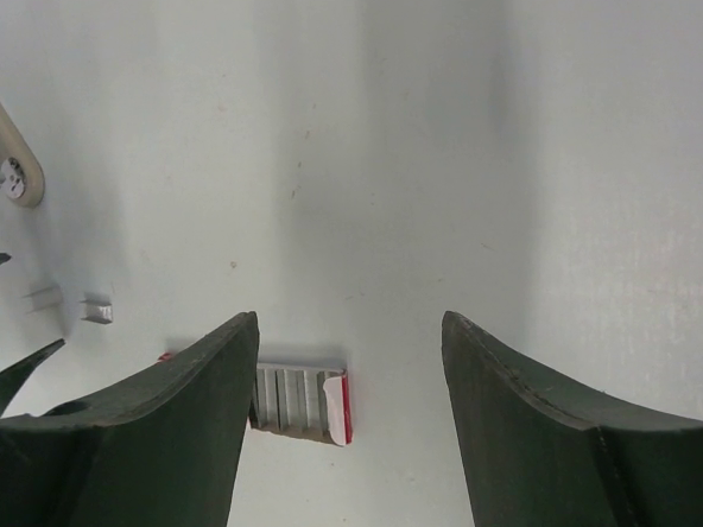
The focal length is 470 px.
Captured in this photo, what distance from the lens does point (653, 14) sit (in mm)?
174

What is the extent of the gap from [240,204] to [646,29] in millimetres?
204

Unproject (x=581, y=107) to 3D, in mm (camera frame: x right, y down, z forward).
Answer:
(93, -63, 187)

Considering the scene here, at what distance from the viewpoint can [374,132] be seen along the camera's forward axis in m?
0.225

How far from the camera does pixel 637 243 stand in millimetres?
184

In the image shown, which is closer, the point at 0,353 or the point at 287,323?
the point at 287,323

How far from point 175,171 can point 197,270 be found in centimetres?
6.1

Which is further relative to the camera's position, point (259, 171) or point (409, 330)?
point (259, 171)

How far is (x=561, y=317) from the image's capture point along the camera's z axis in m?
0.198

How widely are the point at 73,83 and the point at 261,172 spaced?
168 millimetres

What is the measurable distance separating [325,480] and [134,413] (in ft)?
0.700

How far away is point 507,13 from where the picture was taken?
0.196 m

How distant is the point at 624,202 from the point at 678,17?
0.069m

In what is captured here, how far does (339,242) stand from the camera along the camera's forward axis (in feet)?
0.785

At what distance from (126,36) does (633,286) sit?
313mm

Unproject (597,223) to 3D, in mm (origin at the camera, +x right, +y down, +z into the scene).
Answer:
(101, -16, 189)

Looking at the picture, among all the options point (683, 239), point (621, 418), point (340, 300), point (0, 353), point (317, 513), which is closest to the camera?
point (621, 418)

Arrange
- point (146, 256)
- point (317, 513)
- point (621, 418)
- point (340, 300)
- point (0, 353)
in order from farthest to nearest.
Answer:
point (0, 353) > point (146, 256) > point (317, 513) > point (340, 300) > point (621, 418)

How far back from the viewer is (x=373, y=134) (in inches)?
8.89

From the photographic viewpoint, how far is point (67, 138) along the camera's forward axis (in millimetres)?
321

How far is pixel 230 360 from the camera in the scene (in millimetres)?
115

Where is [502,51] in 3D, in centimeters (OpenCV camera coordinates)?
(6.4, -9.0, 19.8)

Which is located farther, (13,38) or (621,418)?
(13,38)
